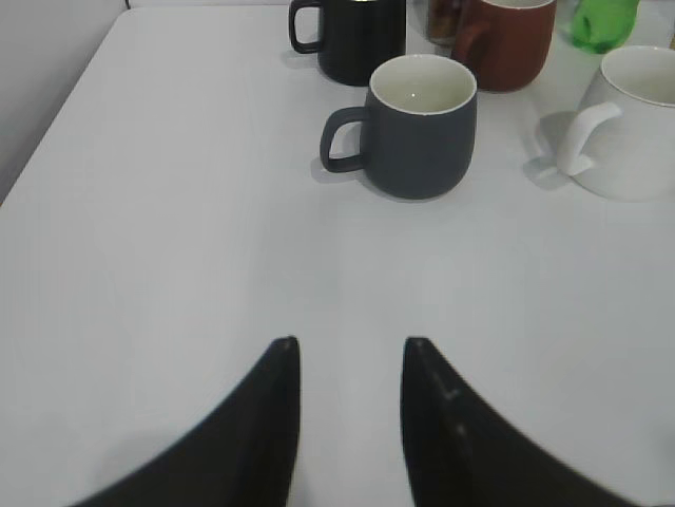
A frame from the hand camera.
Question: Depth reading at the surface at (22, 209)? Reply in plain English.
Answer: Roughly 40.4 cm from the viewpoint.

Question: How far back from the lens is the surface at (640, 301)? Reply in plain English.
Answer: The surface at (640, 301) sits about 33.8 cm away.

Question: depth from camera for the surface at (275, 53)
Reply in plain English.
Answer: 56.0 cm, roughly.

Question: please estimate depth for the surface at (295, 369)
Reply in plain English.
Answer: It's roughly 10.8 cm from the lens.

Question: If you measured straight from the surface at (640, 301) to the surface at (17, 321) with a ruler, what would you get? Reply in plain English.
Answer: I get 40.1 cm.

